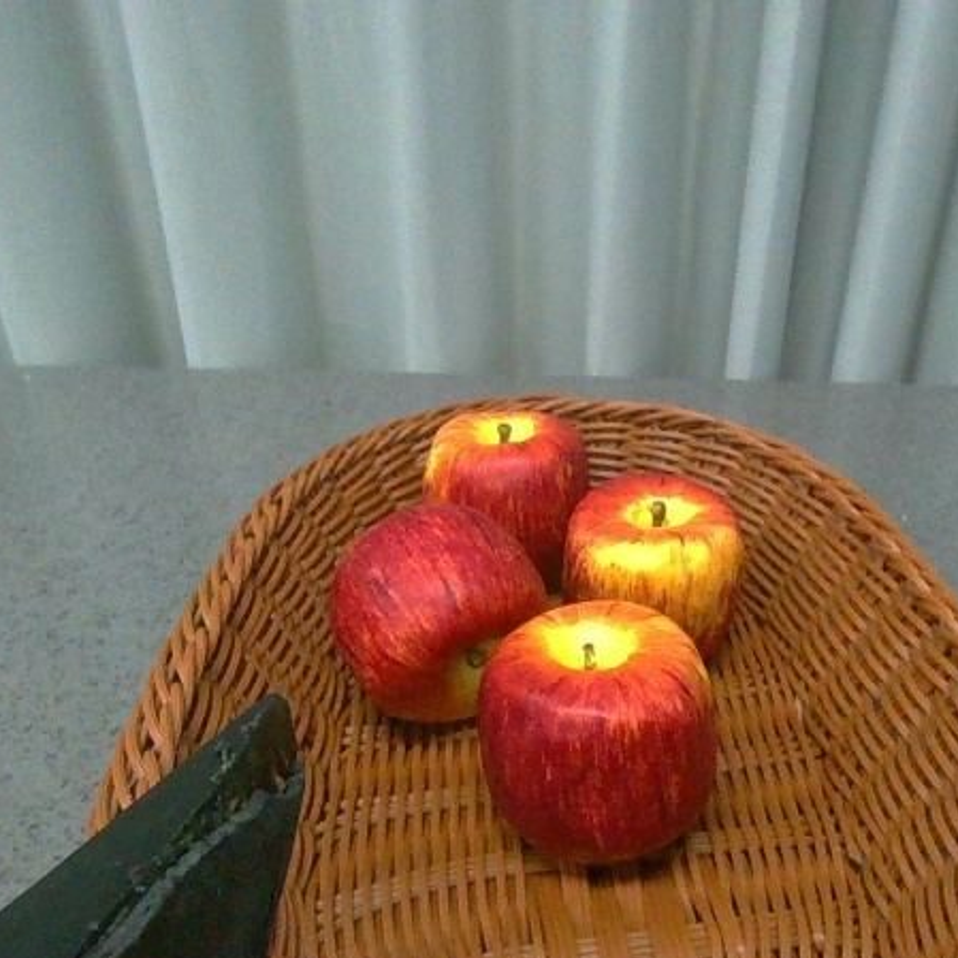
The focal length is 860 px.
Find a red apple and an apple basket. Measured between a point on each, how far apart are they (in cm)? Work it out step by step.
Red apple: at (656, 543), depth ≈ 28.6 cm
Apple basket: at (845, 884), depth ≈ 24.1 cm
Offset across the image ≈ 10.8 cm
Depth offset = 28.6 − 24.1 = 4.5 cm
Distance = √(offset across the image² + depth offset²) = √(10.8² + 4.5²) = 11.7 cm
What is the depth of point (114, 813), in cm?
19.4
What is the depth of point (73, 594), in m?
0.38
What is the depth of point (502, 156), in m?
0.59
